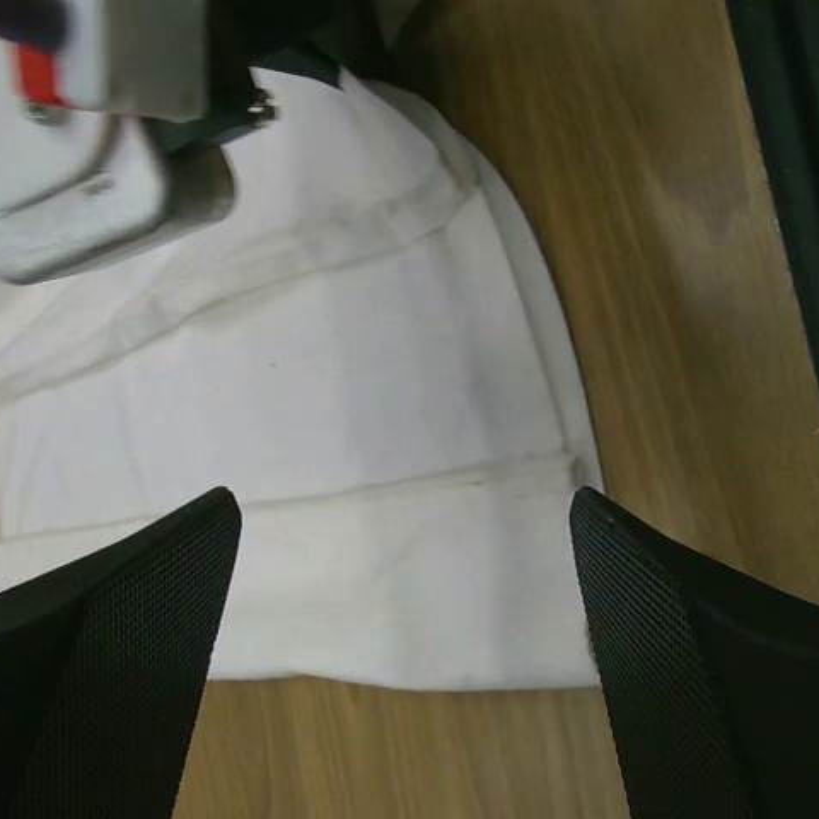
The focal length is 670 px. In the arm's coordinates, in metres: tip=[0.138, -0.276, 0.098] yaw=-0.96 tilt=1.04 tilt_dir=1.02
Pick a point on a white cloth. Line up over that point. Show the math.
White cloth: at (328, 357)
Going straight down, the gripper lands at: (550, 482)
Error right in the picture ≈ -0.093 m
Error up in the picture ≈ 0.047 m
Picture right, in the arm's axes = (cos(yaw), sin(yaw)) = (cos(-0.96), sin(-0.96)) = (0.574, -0.819)
Picture up, in the arm's axes = (-sin(yaw), cos(yaw)) = (0.819, 0.574)
Move = error right · picture right + error up · picture up = -0.093 · (0.574, -0.819) + 0.047 · (0.819, 0.574) = (-0.015, 0.103) m
New position = tip + move = (0.138, -0.276) + (-0.015, 0.103) = (0.123, -0.173) m
Length of the move = √((-0.015)² + 0.103²) = 0.104 m
Lined up before the move (within 0.02 m)? 0.104 ≥ 0.02, so no
